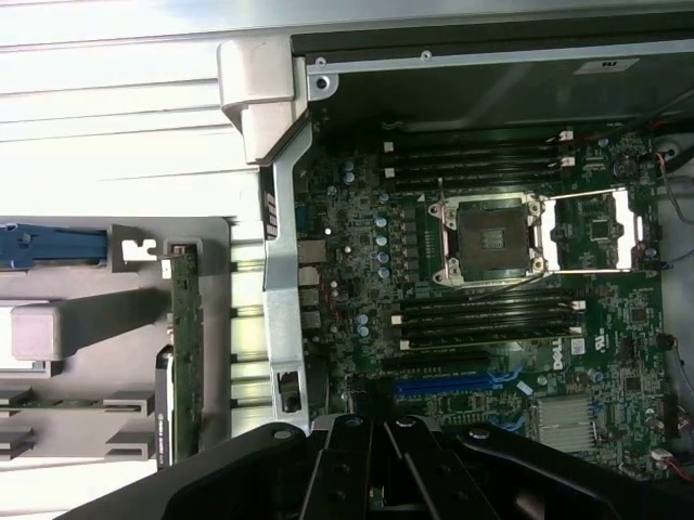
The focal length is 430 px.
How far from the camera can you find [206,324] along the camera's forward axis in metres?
0.365

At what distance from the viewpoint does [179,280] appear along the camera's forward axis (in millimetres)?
293

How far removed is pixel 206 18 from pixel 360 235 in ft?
0.748

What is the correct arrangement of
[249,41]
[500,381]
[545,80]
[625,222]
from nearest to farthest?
[249,41] < [545,80] < [625,222] < [500,381]

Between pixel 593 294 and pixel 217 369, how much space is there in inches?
12.79

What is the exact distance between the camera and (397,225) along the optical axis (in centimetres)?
34.9

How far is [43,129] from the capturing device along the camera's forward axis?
36.5cm

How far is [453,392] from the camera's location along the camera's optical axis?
1.165 ft

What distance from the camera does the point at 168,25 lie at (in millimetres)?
361

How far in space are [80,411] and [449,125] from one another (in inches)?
14.72

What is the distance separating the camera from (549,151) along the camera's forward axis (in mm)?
346

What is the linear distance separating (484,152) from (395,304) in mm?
145

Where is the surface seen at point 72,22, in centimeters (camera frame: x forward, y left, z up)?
(36.2, 23.5, 20.9)

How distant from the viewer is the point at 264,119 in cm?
20.2

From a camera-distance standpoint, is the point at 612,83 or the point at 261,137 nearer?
the point at 261,137

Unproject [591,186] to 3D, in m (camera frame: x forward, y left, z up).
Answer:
(0.351, -0.204, 0.065)

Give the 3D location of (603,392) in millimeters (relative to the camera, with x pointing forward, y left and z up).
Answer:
(357, -218, -108)

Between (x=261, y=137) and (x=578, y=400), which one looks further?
(x=578, y=400)

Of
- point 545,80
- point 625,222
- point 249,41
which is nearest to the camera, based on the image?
point 249,41

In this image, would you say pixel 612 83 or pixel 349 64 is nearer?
pixel 349 64

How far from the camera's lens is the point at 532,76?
236mm

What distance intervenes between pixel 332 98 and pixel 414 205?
160 mm

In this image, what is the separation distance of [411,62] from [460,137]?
0.159 meters
